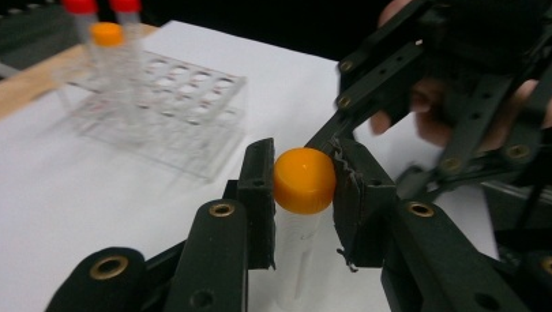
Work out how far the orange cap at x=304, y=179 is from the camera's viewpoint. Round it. Roughly 0.09 meters
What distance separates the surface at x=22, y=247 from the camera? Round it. Roughly 0.22 meters
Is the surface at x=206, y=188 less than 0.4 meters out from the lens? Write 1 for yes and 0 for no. 1
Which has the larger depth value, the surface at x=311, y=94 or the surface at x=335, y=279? The surface at x=311, y=94
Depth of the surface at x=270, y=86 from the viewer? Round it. Roughly 0.41 meters
